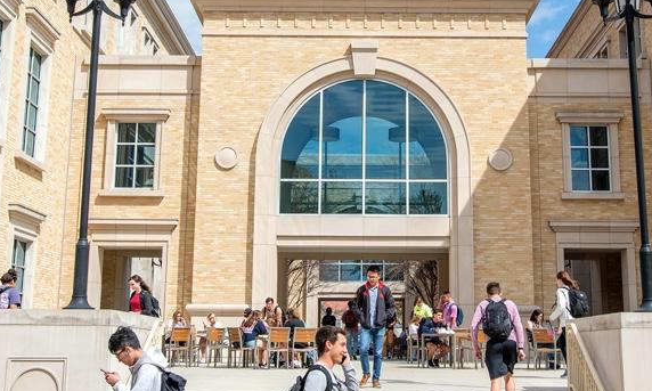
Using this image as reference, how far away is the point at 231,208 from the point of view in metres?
23.3

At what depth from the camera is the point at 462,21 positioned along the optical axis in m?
24.2

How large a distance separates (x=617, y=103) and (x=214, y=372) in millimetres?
14578

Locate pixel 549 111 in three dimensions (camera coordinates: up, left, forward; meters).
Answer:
(2.43, -6.43, 24.37)

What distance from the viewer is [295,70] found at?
24058 millimetres

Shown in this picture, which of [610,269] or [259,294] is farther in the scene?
[610,269]

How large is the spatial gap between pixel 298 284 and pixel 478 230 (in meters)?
19.0

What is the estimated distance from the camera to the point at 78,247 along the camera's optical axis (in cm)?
985

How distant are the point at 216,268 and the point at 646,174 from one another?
41.3 ft

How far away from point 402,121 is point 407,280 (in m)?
21.7

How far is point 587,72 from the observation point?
2463 centimetres

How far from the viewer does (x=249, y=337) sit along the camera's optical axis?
1844 centimetres

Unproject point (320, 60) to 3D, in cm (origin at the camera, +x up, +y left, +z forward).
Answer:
(385, 15, 2413)

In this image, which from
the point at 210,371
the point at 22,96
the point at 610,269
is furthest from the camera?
the point at 610,269

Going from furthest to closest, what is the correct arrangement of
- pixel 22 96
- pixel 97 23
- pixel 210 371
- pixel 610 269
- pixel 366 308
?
pixel 610 269 > pixel 22 96 > pixel 210 371 > pixel 366 308 > pixel 97 23

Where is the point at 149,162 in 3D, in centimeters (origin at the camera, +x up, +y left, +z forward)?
(95, 503, 2405)

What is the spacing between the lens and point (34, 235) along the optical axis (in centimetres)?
2158

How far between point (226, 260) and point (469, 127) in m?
7.70

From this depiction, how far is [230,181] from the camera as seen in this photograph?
922 inches

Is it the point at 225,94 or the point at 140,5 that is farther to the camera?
the point at 140,5

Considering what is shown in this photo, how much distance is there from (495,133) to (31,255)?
12.9 metres

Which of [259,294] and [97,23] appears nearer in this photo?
[97,23]

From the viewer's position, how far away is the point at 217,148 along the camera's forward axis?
23533 mm
